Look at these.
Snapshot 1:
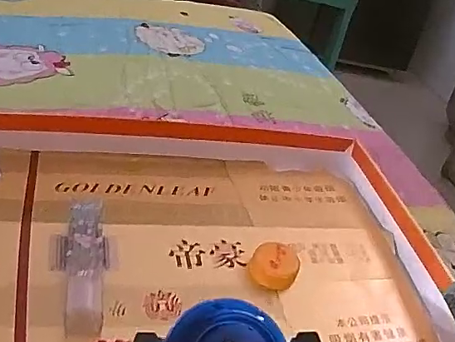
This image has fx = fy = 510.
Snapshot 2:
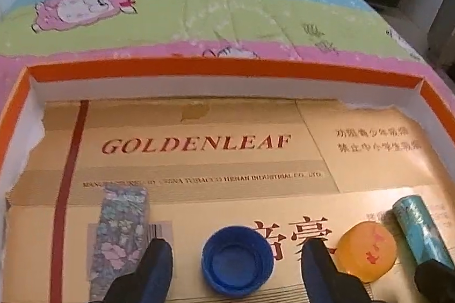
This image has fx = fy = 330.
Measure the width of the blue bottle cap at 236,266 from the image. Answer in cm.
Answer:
Roughly 3.1 centimetres.
